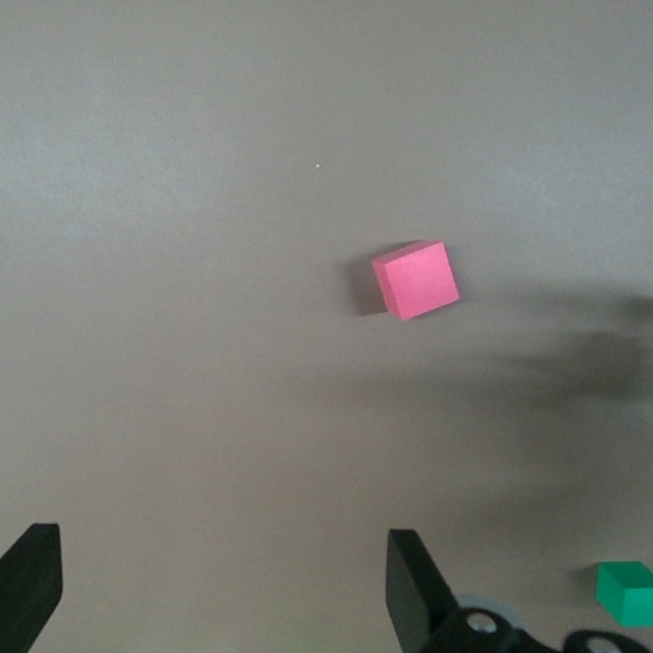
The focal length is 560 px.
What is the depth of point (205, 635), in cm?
69.0
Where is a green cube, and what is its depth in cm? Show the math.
Location: (632, 593)
Edges: (632, 562), (632, 626)
Size in the image = 626 - 562 = 64 px
Physical size ~ 7.1 cm
Distance = focal length * physical size / size in the image = 560 * 7.1 / 64 = 62.1 cm
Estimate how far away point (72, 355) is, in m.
0.612
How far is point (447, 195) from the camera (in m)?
0.572
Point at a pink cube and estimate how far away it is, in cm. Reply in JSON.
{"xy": [417, 279], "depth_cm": 53.2}
